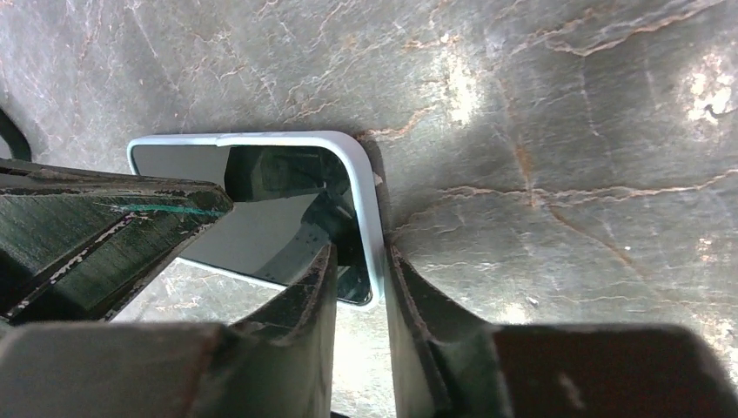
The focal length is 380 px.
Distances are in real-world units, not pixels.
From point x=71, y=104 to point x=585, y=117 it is 28 cm.
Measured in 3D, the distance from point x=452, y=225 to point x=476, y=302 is 3 cm.
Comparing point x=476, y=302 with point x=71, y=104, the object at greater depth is point x=71, y=104.
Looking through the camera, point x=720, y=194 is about 9 cm away.
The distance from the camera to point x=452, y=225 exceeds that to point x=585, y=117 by 4 cm.
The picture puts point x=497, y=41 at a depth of 10 cm.
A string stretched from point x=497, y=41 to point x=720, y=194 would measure 7 cm.
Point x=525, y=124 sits 11 cm from the camera.
